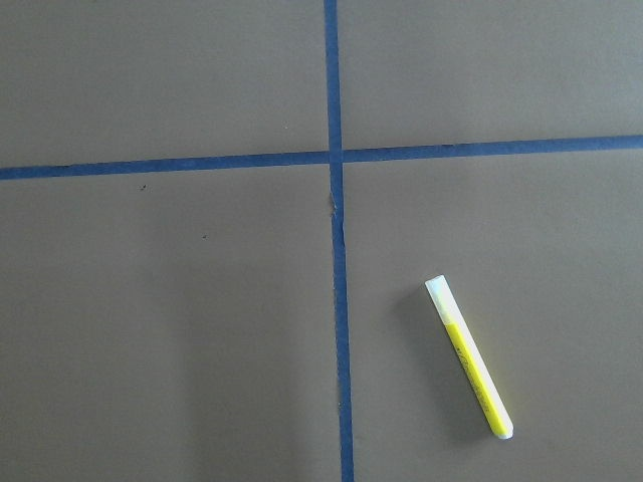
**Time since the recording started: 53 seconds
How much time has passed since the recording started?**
53 seconds have passed since the recording started.

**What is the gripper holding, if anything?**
Nothing that can be seen

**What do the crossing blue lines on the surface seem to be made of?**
They seem to be made of strips of adhesive tape.

**What's the depth of the yellow pen at pixel (467, 355) in this frame in cm?**
Maybe 35.7 centimetres.

**Distance from point (489, 124) to the yellow pen at pixel (467, 355) in cm?**
Close to 18.3 centimetres.

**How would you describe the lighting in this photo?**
The lighting is dim and uneven, with soft shadows on the surface.

